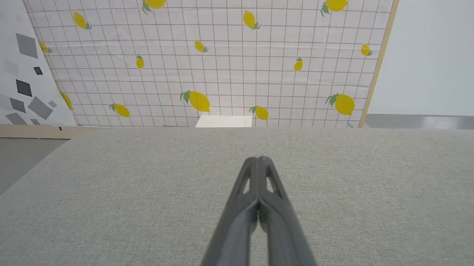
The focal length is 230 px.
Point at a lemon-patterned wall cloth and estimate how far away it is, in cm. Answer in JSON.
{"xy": [164, 56], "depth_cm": 83.5}
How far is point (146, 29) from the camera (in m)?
0.783
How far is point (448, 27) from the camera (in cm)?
89.6
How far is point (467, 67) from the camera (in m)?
0.980
